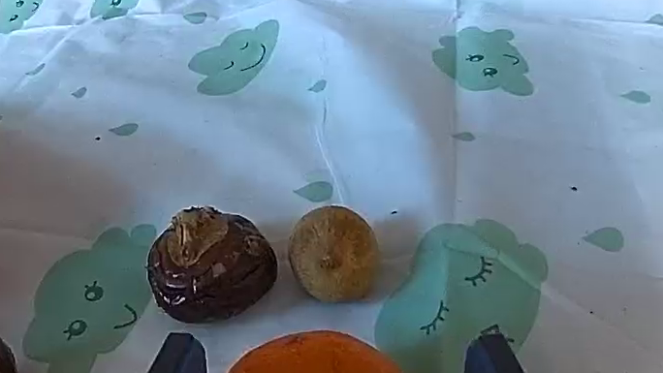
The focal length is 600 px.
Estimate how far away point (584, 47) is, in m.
0.28
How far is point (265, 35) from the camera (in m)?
0.31
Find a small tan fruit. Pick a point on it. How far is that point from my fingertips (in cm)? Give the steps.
Where the fingertips would meet: pixel (337, 357), depth ≈ 12.9 cm
Small tan fruit: pixel (332, 250), depth ≈ 16.6 cm
Forward = object depth − fingertip depth = 16.6 − 12.9 = 3.7 cm
Right of the fingertips ≈ -0.1 cm
Down from the fingertips ≈ -2.1 cm
Total distance = √(forward² + right² + down²) = √(3.7² + (-0.1)² + (-2.1)²) = 4.3 cm
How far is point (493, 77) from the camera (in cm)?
25.7
